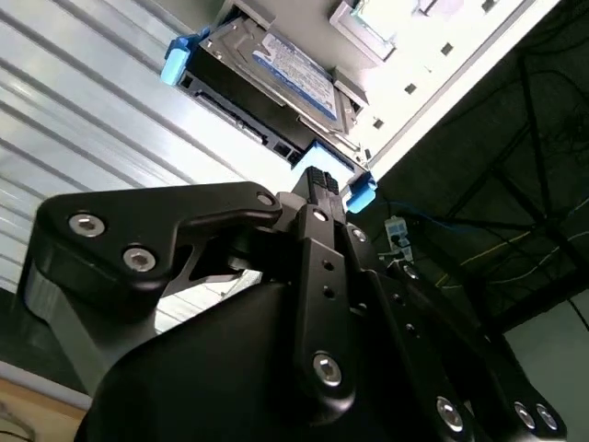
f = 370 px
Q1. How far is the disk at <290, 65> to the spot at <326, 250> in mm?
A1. 167 mm

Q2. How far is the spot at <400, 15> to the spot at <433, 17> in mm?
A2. 28 mm

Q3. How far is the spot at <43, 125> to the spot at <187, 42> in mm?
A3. 269 mm

